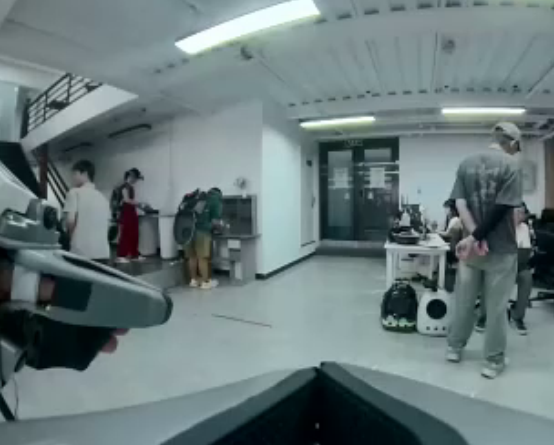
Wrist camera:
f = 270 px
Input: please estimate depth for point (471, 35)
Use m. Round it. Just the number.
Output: 2.03
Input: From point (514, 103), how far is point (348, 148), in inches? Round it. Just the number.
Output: 122
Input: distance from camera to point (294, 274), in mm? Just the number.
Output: 4243
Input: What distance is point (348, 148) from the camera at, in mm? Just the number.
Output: 5314
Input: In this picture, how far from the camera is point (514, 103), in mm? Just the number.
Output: 2864
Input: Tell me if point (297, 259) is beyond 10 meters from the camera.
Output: No
